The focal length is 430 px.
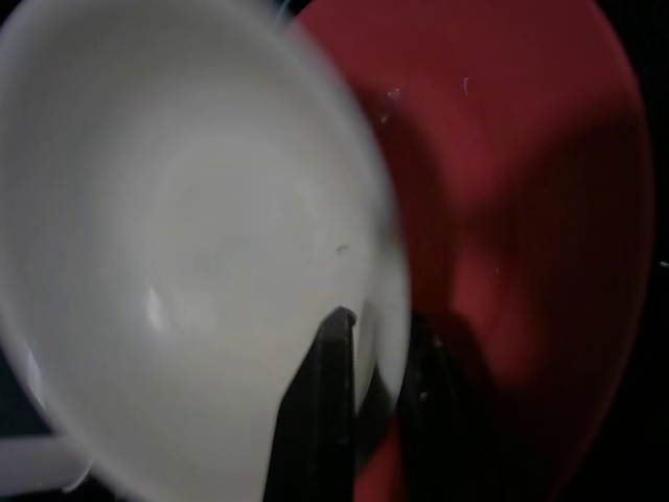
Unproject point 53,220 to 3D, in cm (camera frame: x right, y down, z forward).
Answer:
(-9.9, -1.1, 14.7)

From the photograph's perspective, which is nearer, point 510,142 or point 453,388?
point 453,388

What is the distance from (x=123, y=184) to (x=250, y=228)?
51 millimetres

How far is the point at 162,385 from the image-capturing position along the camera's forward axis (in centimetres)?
15.3

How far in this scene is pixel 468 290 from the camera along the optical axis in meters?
0.118

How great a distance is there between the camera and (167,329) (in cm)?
16.1

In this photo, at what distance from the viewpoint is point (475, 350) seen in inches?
4.29

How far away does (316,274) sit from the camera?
0.420 feet

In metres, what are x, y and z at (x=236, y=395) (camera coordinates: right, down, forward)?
(-0.035, 0.050, 0.147)

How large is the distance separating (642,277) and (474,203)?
0.171ft

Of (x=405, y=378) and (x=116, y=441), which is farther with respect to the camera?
(x=116, y=441)

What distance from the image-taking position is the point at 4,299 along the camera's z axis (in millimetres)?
143

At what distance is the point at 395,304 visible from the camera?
0.268 feet

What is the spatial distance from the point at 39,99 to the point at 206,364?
9.9cm

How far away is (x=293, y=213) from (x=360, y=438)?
7.0cm

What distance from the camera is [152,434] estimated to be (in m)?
0.141

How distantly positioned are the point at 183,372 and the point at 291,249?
0.216 feet

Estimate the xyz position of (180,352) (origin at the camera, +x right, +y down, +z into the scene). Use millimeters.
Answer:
(-59, 38, 159)

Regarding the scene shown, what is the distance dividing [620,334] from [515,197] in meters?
0.046

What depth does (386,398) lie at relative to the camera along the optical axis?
8.0 cm

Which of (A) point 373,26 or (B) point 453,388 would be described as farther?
(A) point 373,26
